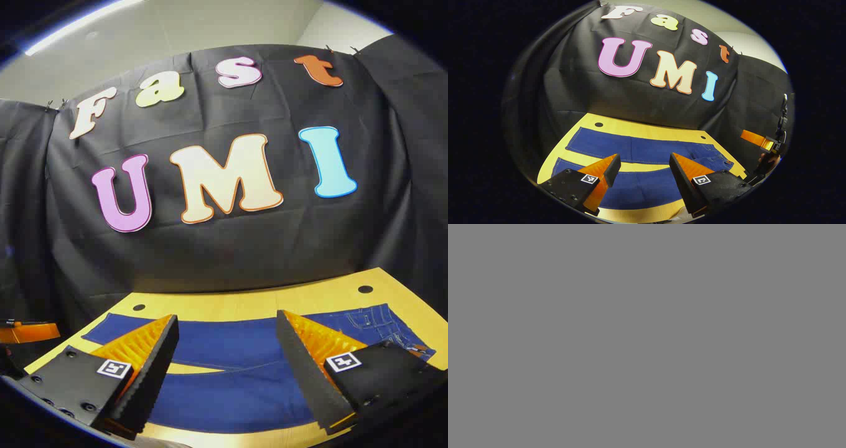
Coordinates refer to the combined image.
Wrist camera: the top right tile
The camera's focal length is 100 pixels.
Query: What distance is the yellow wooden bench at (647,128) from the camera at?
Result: I'd say 606 millimeters.
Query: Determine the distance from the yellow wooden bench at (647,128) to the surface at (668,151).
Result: Approximately 219 millimeters.
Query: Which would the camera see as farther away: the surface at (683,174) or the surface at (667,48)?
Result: I think the surface at (667,48).
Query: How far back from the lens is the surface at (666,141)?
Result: Roughly 513 millimeters.
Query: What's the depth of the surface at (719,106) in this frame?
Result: I'd say 640 millimeters.
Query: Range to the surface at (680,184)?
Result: It's about 79 millimeters away.
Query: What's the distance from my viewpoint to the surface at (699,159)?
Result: About 398 millimeters.
